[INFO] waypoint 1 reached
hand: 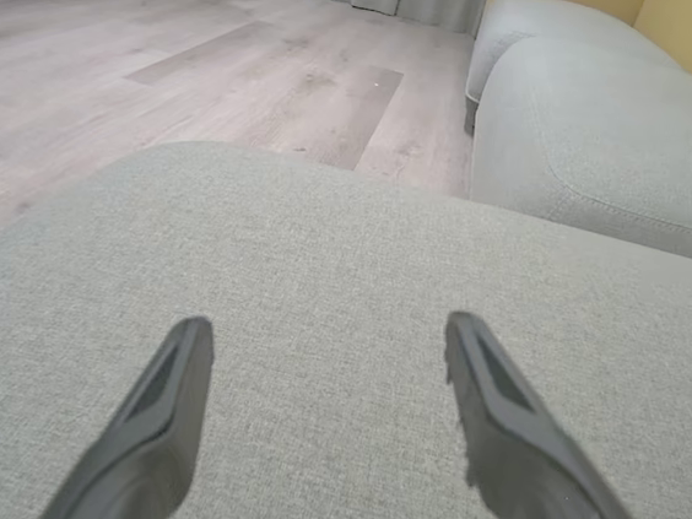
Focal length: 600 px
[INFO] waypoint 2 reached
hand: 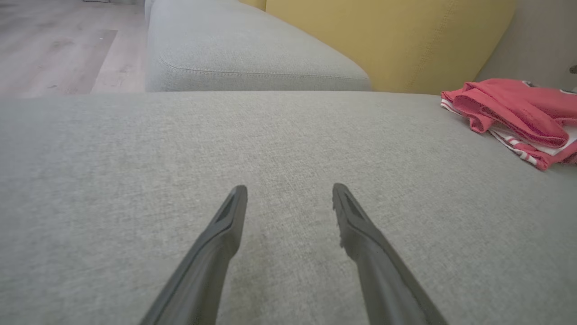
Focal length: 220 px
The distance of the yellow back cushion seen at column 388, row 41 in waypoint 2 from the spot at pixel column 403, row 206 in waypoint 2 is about 64 centimetres.
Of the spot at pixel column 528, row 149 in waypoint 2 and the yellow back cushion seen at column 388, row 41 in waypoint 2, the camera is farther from the yellow back cushion seen at column 388, row 41 in waypoint 2.
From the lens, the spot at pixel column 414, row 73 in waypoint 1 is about 252 centimetres away.
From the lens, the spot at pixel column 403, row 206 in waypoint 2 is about 15 centimetres away.
